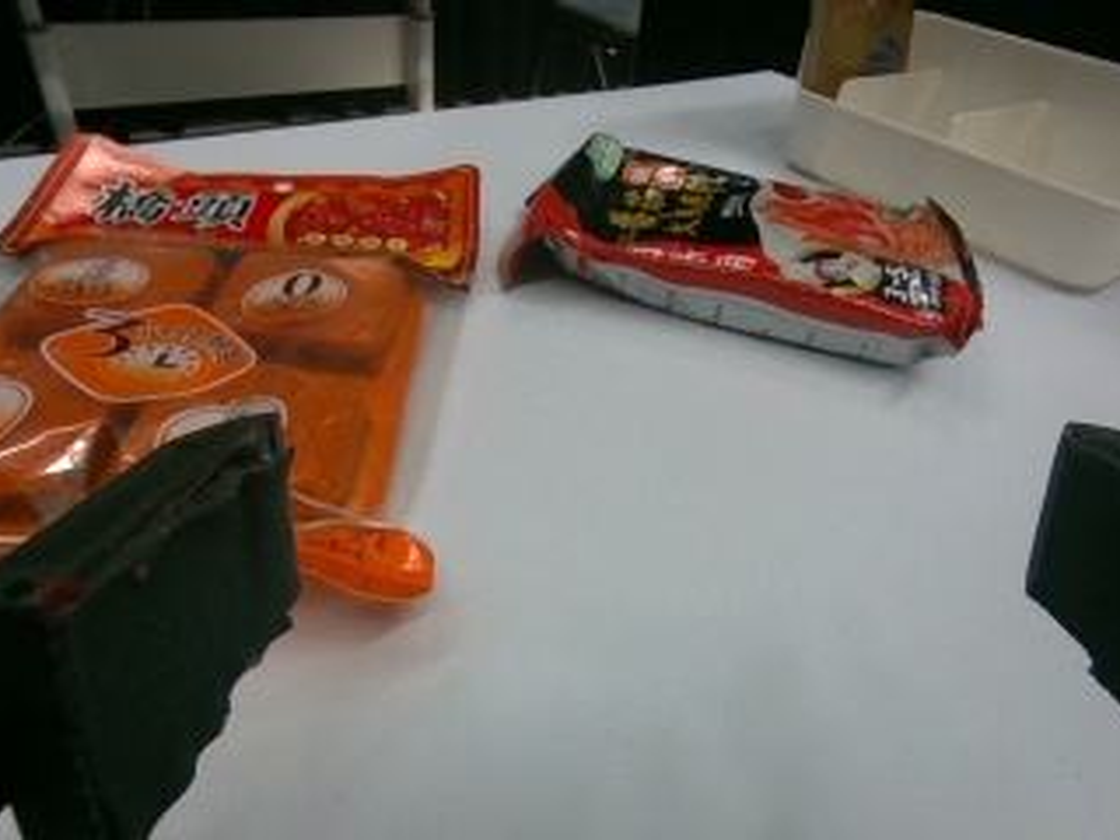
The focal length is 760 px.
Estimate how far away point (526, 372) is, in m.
0.29
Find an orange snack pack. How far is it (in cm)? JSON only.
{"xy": [148, 369], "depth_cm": 22.6}
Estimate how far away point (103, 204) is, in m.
0.33
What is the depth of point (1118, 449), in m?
0.08
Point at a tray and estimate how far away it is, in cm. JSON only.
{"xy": [1055, 211], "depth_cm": 39.5}
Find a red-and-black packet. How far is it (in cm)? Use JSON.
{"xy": [761, 246], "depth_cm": 33.6}
